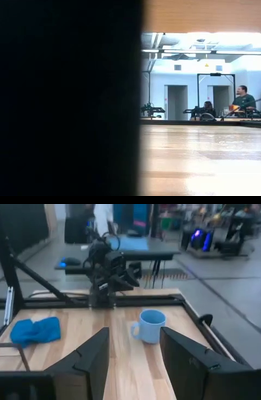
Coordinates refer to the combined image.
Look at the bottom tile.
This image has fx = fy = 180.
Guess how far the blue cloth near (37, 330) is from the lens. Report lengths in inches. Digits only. 22.8
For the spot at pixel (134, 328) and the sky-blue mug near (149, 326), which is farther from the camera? spot at pixel (134, 328)
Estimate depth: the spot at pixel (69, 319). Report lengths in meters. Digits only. 0.700
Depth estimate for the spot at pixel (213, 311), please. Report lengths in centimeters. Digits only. 263.7
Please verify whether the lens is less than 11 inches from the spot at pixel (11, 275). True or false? false
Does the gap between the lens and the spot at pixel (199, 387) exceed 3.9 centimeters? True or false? true
